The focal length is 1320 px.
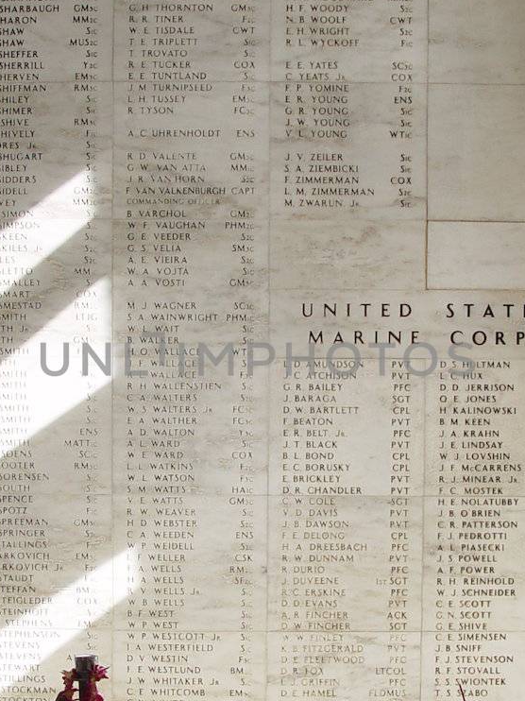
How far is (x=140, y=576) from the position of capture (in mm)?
5904

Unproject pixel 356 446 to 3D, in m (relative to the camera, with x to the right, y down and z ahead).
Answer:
(0.42, 0.43, 5.88)

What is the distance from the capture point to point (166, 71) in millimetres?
5927

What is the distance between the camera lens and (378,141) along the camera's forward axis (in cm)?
589

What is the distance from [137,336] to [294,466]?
91 centimetres

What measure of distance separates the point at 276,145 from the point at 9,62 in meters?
1.26

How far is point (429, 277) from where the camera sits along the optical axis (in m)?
5.88

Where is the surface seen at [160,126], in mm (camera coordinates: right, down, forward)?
(-455, -1006, 5926)

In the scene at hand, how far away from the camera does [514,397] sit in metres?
5.87

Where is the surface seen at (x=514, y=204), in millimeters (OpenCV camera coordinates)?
(1116, -647, 5872)

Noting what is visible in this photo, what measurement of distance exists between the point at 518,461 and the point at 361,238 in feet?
3.97

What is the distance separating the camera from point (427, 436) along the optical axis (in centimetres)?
587

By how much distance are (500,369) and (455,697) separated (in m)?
1.46

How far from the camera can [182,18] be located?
593 cm

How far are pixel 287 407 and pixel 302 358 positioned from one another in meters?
0.23

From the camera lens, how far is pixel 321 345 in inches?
232

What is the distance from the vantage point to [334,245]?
232 inches

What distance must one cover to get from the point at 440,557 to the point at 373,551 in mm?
297
